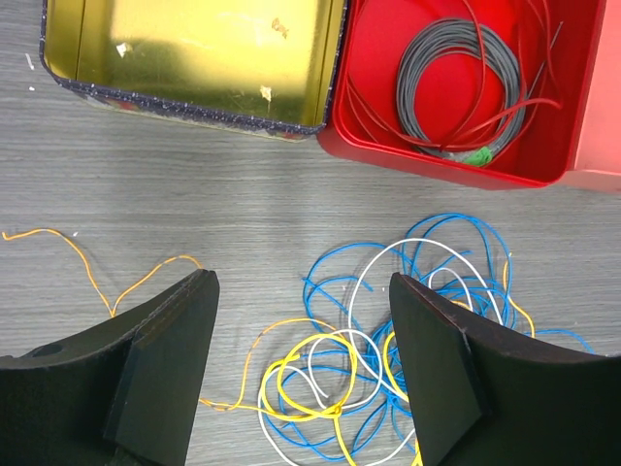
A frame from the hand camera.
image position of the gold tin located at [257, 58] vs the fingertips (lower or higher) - Higher.
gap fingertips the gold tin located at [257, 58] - 0.200m.
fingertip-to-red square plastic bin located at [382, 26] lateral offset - 0.062m right.
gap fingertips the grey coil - 0.266m.
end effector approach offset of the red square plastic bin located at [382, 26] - 0.238m.
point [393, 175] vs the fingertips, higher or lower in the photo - Higher.
